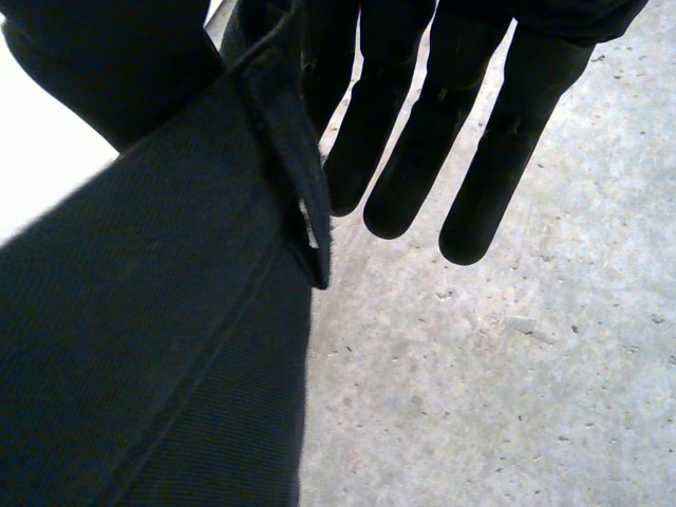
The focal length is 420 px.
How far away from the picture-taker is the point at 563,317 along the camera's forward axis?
60.7 cm

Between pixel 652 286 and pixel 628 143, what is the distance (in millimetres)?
237

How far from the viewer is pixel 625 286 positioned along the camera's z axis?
59.9 cm

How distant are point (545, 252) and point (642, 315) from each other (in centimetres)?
15.2

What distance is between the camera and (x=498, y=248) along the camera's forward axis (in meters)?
0.663

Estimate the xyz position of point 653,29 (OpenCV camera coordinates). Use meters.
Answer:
(0.553, -0.383, 0.716)

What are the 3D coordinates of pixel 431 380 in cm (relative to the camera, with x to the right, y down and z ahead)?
(14.5, 19.6, 62.2)

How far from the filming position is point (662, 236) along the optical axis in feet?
1.996

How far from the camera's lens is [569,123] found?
0.700m

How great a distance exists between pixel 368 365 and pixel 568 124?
52.6cm

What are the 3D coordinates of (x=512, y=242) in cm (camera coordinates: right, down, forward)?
(28.4, -1.2, 66.0)

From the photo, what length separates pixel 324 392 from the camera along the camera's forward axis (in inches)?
25.70

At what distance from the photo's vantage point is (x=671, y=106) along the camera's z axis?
665mm

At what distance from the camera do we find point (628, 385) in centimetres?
56.0

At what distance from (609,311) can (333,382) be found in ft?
1.381

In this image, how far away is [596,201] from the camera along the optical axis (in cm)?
64.9

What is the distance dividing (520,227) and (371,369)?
327 mm

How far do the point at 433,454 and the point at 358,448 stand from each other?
0.109m
